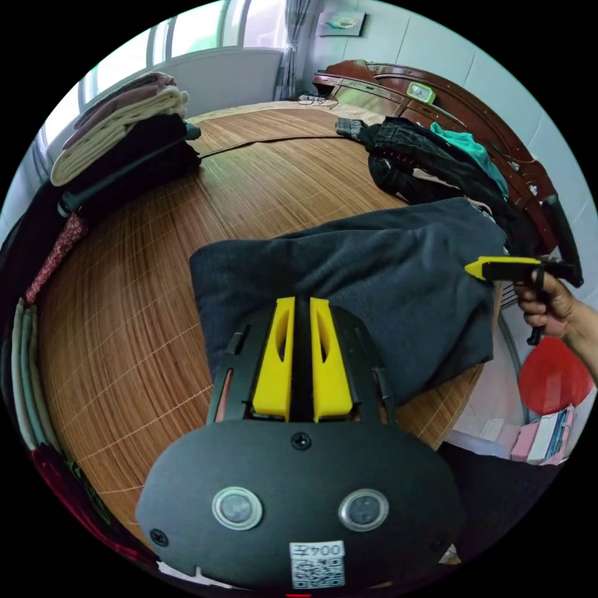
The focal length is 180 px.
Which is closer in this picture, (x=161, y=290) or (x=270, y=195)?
(x=161, y=290)

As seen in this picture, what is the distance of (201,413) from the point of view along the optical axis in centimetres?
16.9

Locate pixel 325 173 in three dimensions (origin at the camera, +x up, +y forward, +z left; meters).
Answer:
(0.350, 0.392, -0.063)

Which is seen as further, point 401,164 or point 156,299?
point 401,164

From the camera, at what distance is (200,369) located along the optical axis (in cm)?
19.0

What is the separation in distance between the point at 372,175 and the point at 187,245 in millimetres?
532

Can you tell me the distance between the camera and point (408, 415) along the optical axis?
0.632 feet

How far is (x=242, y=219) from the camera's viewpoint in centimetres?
29.2

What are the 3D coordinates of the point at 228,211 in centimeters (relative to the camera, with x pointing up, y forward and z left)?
(18.0, 29.7, 14.2)

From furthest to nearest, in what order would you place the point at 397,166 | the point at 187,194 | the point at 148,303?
the point at 397,166 → the point at 187,194 → the point at 148,303

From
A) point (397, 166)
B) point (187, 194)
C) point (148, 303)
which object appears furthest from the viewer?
point (397, 166)

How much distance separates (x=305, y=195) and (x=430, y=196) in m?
0.421

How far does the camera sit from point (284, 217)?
1.007 ft

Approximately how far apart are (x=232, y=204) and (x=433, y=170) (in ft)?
2.263

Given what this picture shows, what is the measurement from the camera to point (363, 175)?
41.9cm

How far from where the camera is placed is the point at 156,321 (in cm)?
20.3

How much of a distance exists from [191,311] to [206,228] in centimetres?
16.1

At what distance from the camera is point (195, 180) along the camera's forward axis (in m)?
0.329

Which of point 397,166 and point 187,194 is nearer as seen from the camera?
point 187,194

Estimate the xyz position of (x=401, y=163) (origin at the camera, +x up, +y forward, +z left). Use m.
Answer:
(0.483, 0.427, -0.341)

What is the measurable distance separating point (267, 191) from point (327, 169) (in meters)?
0.207

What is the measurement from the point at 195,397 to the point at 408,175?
757 millimetres

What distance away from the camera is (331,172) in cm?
40.0
